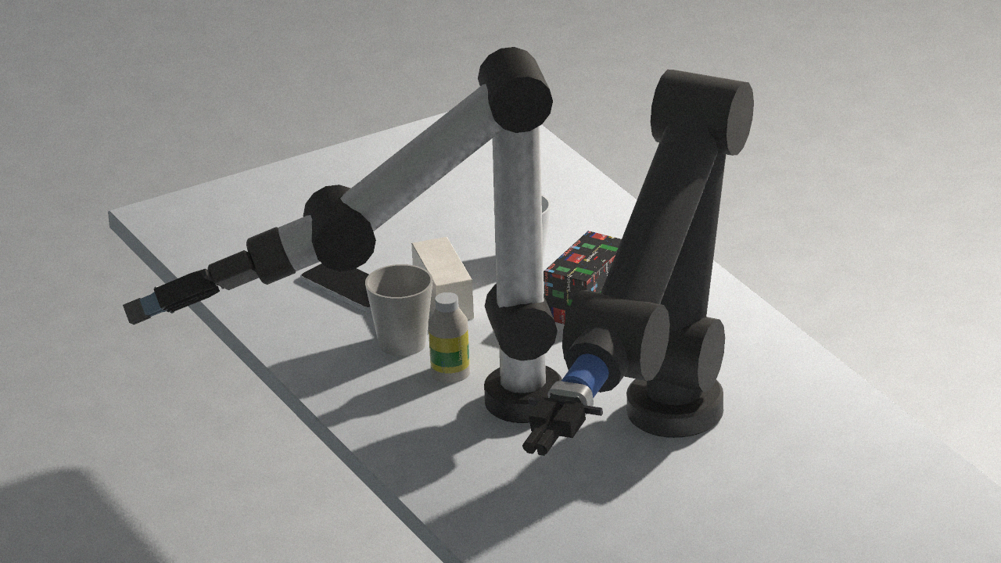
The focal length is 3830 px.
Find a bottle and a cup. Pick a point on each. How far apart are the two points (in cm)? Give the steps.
Bottle: at (448, 340), depth ≈ 500.0 cm
Cup: at (400, 307), depth ≈ 504.5 cm
Offset in the image plane ≈ 7.6 cm
Depth offset = 504.5 - 500.0 = 4.5 cm
Total distance = sqrt(offset in the image plane^2 + depth offset^2) = sqrt(7.6^2 + 4.5^2) = 8.8 cm
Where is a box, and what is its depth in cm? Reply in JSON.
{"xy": [445, 272], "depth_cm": 516.0}
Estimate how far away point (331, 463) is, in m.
6.099
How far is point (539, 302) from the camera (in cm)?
488.5
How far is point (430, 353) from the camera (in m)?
5.030
